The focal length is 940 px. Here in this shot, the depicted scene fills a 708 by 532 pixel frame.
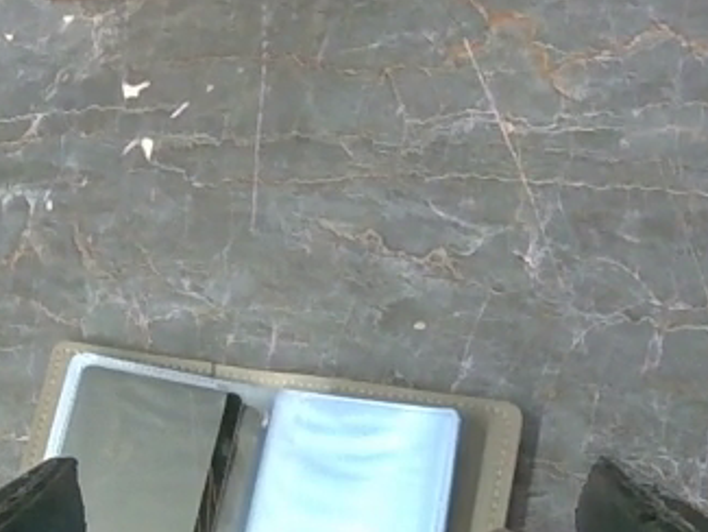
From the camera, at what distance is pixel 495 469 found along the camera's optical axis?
0.266 metres

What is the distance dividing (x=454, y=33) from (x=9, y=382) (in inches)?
7.59

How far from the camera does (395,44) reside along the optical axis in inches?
12.85

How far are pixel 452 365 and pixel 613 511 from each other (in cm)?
15.7

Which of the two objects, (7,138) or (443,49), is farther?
(7,138)

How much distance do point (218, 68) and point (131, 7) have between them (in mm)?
49

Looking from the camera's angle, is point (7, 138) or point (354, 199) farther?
point (7, 138)

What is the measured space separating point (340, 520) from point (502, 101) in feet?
0.466

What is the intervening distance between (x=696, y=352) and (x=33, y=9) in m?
0.278

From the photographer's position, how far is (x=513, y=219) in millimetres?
294

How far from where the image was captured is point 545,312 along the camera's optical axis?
0.281m

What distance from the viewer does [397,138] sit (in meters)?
0.314

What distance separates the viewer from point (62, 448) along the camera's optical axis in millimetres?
290

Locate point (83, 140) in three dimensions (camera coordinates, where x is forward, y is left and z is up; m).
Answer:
(0.350, 0.099, 0.045)

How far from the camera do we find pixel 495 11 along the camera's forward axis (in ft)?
1.049

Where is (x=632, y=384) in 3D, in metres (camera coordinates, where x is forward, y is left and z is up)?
(0.267, -0.079, -0.034)

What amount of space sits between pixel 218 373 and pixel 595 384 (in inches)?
4.61

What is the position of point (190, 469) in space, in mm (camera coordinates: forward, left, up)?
(279, 49, -62)

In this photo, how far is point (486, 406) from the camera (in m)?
0.272

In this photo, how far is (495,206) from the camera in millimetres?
297
